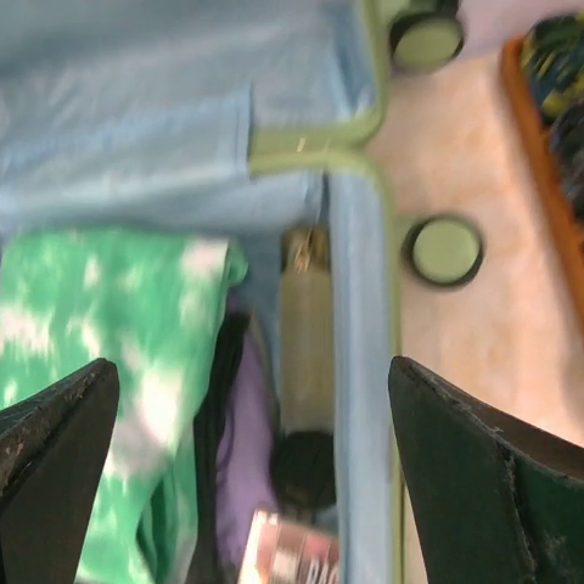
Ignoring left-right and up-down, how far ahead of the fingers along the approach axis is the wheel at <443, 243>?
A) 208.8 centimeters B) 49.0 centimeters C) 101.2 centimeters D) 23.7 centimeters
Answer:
D
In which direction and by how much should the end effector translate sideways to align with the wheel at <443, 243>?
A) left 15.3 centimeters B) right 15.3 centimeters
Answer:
B
